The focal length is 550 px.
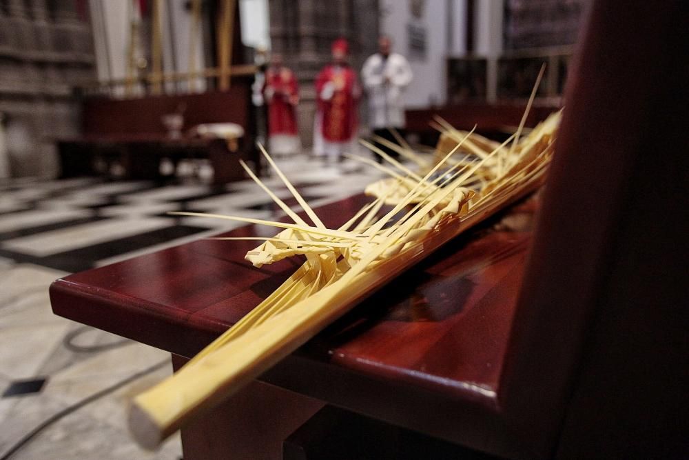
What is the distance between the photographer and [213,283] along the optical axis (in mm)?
539

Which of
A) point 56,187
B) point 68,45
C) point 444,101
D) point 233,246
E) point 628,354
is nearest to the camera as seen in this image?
point 628,354

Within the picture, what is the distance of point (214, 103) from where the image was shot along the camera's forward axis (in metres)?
5.40

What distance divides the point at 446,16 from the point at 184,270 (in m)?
12.9

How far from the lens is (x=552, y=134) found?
741mm

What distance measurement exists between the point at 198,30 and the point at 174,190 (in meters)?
5.55

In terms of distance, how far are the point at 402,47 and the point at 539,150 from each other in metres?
10.4

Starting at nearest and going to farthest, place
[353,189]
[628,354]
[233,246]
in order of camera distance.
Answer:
1. [628,354]
2. [233,246]
3. [353,189]

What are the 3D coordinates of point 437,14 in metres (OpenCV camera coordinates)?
(2.04, -4.70, 11.91)

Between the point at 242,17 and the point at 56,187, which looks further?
the point at 242,17

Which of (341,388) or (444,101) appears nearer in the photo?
(341,388)

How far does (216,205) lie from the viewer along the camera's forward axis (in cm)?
367

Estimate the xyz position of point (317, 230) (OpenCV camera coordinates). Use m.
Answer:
(-0.02, 0.00, 0.44)

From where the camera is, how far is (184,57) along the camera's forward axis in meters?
9.04

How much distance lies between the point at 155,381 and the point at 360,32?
8.75 m

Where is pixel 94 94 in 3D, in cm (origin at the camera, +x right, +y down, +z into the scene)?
(-301, -162, 657)

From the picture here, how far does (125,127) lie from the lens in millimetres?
5898

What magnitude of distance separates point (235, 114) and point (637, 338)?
5.24 meters

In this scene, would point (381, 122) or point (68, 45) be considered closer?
point (68, 45)

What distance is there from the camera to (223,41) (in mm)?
6434

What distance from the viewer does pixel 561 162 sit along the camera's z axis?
251 millimetres

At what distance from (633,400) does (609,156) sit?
151 mm

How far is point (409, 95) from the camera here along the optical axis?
1104 cm
